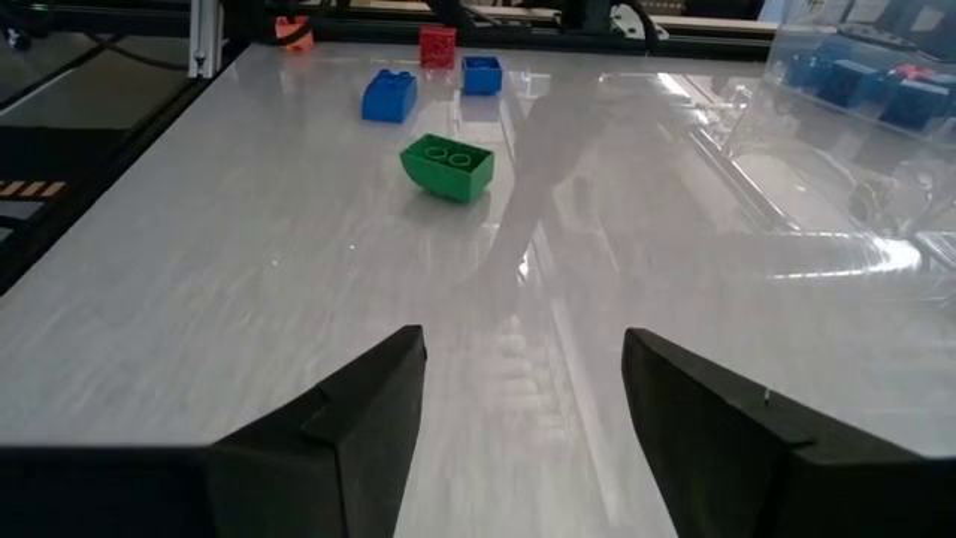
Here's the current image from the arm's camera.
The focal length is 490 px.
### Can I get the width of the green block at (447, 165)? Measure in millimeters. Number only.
35

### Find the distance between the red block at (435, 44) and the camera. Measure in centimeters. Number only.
45.1

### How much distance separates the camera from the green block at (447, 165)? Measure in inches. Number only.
11.0

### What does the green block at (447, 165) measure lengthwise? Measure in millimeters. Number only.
55

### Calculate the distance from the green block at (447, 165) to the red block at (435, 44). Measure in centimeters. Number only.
22.7

